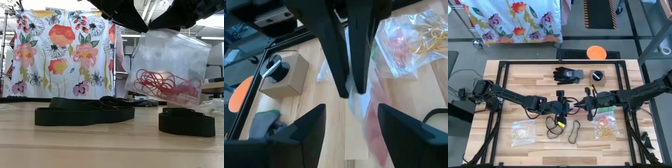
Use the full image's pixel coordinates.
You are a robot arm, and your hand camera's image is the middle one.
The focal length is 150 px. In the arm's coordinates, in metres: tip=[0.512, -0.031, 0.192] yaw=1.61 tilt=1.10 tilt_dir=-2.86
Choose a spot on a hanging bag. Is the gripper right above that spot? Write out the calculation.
Hanging bag: at (374, 117)
Where the gripper would land: (394, 164)
Error right in the picture ≈ -0.019 m
Error up in the picture ≈ 0.082 m
Picture right, in the arm's axes = (cos(yaw), sin(yaw)) = (cos(1.61), sin(1.61)) = (-0.039, 0.999)
Picture up, in the arm's axes = (-sin(yaw), cos(yaw)) = (-0.999, -0.039)
Move = error right × picture right + error up × picture up = -0.019 × (-0.039, 0.999) + 0.082 × (-0.999, -0.039) = (-0.081, -0.022) m
Target = tip + move = (0.512, -0.031) + (-0.081, -0.022) = (0.431, -0.053) m
Distance to move = √((-0.081)² + (-0.022)²) = 0.084 m
Lined up (within 0.02 m)? 0.084 ≥ 0.02, so no
